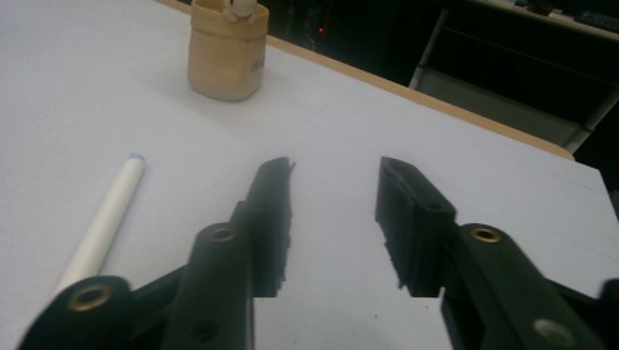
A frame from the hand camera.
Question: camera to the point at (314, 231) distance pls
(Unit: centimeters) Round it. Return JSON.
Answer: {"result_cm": 20}

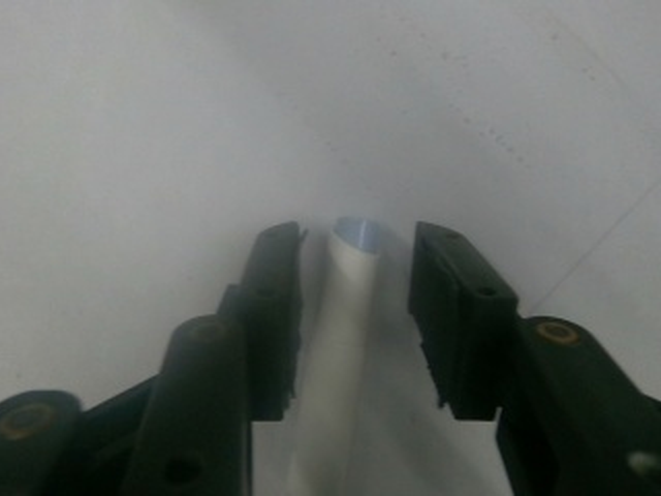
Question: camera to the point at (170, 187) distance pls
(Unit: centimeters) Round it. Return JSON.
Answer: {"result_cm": 11}

